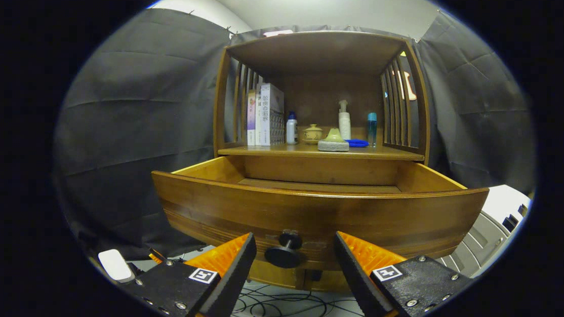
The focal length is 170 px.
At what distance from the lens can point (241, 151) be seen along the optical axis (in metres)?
0.421

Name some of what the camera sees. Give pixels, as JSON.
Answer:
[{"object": "pulled-out drawer", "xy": [318, 214]}]

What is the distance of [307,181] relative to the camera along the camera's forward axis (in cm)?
48.6

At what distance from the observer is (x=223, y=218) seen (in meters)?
0.198

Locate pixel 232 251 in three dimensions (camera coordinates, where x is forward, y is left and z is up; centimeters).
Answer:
(10.8, 4.1, -8.5)

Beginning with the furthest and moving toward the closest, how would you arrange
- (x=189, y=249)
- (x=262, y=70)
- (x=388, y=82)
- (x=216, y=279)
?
1. (x=189, y=249)
2. (x=262, y=70)
3. (x=388, y=82)
4. (x=216, y=279)

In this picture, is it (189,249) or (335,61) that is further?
(189,249)

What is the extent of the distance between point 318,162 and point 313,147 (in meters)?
0.058

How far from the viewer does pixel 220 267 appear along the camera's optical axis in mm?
84

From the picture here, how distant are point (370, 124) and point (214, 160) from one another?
541mm

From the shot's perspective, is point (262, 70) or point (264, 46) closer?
point (264, 46)

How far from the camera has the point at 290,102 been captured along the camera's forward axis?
2.338ft

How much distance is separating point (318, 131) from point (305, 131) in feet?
0.151

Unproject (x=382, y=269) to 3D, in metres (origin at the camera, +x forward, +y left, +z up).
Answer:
(0.060, -0.056, -0.073)

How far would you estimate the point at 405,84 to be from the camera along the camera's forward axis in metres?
0.339

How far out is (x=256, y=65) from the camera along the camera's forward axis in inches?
22.22

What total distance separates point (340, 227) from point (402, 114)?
18.37 inches

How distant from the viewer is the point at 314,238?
0.533 ft
